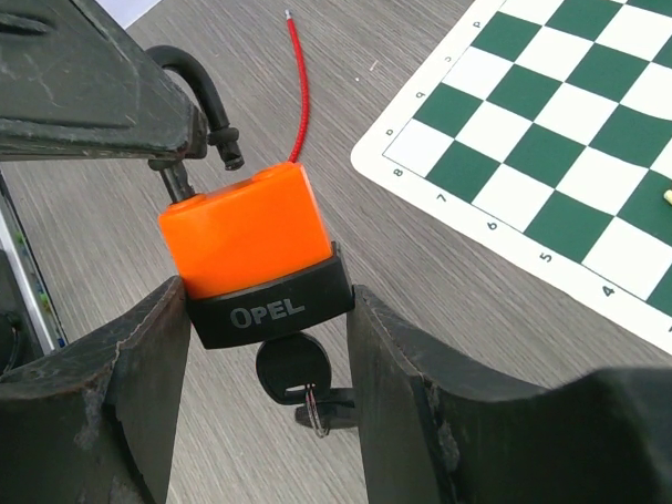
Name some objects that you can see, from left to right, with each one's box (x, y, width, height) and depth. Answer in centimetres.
1. black plastic part: [149, 161, 47, 42]; 12.9 cm
2. black plastic part: [187, 243, 166, 106]; 12.8 cm
3. black plastic part: [256, 332, 76, 73]; 13.9 cm

